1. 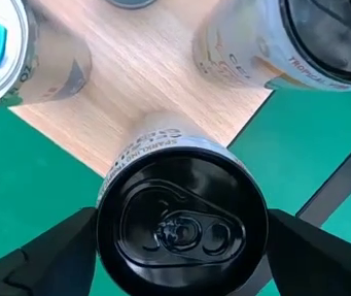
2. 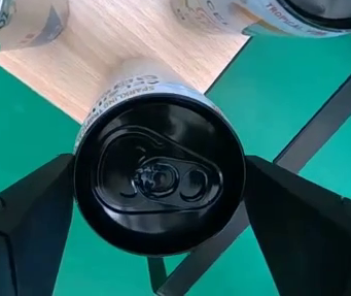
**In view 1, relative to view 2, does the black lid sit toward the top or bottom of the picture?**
Bottom

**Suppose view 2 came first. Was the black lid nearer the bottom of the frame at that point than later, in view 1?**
No

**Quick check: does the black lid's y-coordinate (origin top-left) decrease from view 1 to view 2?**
Yes

